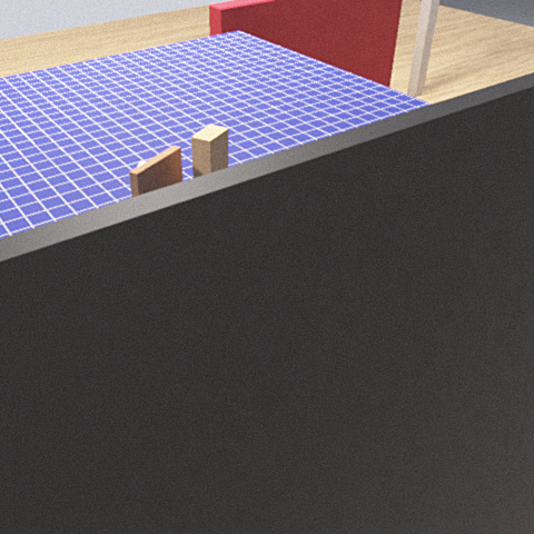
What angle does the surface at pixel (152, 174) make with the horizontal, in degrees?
90
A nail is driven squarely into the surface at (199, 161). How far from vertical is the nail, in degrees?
90
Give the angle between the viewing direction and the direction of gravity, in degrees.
54
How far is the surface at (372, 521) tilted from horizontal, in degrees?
90
